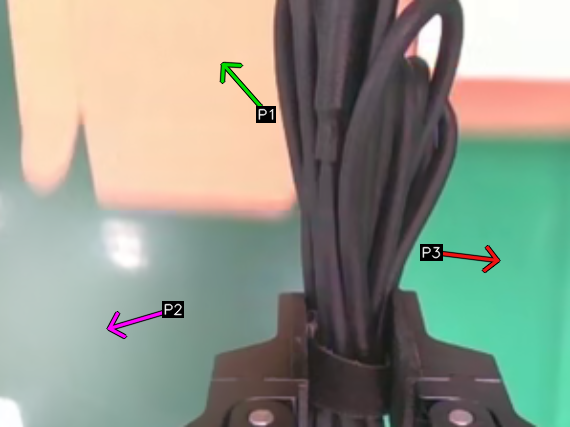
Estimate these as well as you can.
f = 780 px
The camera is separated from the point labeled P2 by 0.548 m.
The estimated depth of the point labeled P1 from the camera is 0.365 m.
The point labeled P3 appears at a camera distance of 0.342 m.
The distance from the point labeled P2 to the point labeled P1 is 0.255 m.
